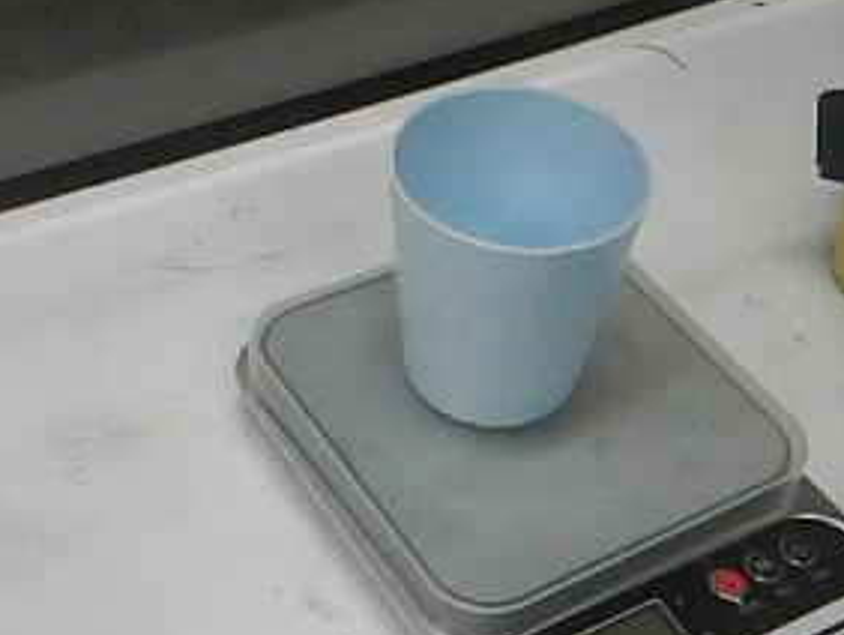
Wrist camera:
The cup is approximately 64 millimeters in width.
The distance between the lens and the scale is 442 millimeters.
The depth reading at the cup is 452 millimeters.
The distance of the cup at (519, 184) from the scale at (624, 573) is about 124 millimeters.
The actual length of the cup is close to 100 millimeters.
